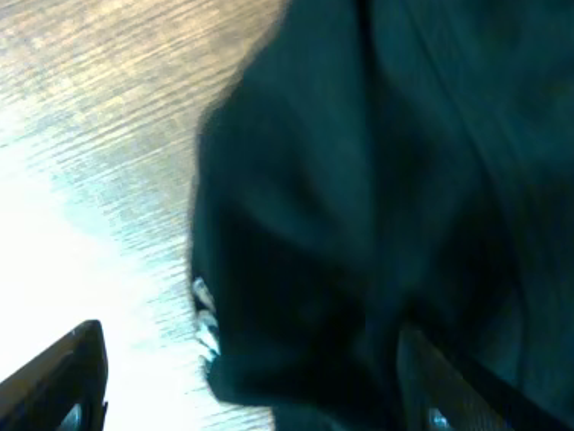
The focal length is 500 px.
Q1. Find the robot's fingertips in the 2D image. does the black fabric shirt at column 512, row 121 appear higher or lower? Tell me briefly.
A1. In the 2D image, the black fabric shirt at column 512, row 121 appears higher than the robot's fingertips.

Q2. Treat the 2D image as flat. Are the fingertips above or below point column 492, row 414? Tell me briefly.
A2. In the 2D image, the fingertips are above point column 492, row 414.

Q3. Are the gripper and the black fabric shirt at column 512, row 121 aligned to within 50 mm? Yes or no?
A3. No.

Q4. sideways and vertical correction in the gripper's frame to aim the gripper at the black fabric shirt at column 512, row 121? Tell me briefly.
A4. Move the gripper 6.0 cm right and 3.1 cm up.

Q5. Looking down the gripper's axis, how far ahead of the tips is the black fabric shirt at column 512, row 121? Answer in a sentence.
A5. Along where the gripper points, the separation between its tips and the black fabric shirt at column 512, row 121 is 4.2 cm.

